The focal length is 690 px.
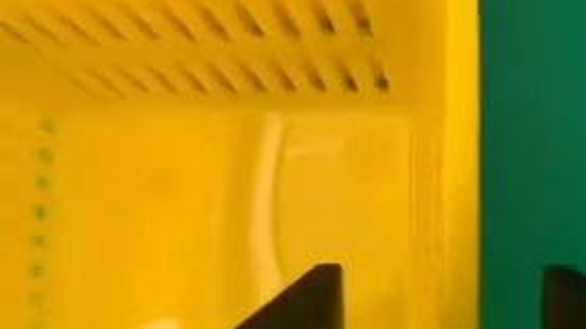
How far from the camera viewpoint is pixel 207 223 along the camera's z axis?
163 mm

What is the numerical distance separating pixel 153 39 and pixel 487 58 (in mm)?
80

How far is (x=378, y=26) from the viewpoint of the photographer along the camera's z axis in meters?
0.126

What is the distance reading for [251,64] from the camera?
0.146 m

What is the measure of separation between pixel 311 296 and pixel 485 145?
0.287 feet

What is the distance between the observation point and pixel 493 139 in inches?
6.46

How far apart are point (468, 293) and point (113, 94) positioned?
104 mm

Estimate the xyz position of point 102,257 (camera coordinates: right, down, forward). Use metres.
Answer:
(-0.044, 0.022, 0.167)

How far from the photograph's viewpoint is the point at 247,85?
154mm

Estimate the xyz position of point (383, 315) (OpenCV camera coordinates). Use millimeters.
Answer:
(20, 34, 152)

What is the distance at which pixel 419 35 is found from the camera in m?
0.124

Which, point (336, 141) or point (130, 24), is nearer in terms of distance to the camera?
point (130, 24)

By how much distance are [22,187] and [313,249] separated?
0.218 feet

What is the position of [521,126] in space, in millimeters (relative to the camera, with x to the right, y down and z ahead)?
(56, -9, 163)

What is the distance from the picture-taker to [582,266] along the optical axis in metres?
0.155

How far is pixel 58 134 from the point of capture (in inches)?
6.78

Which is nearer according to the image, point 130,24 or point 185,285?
point 130,24

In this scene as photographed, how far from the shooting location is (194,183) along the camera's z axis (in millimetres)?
166

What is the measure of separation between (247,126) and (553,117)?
7.3 cm

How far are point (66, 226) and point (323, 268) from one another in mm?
86
